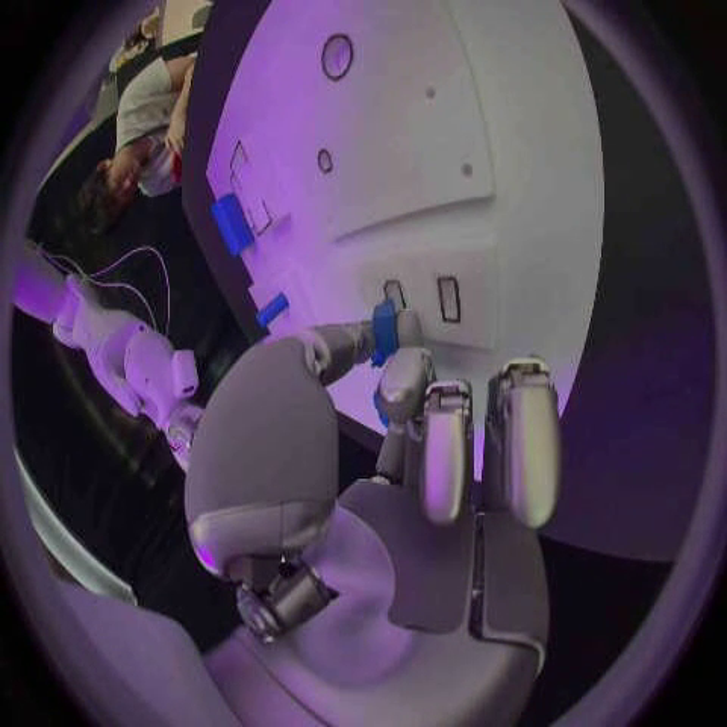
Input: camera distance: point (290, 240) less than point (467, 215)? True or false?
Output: False.
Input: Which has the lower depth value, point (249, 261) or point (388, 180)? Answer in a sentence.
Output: Point (388, 180) is in front.
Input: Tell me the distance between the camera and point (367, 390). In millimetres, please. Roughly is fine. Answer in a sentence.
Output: I'd say 252mm.
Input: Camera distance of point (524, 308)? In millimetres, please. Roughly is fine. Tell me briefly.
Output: 86mm.
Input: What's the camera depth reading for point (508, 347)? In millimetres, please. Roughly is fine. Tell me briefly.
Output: Close to 104mm.
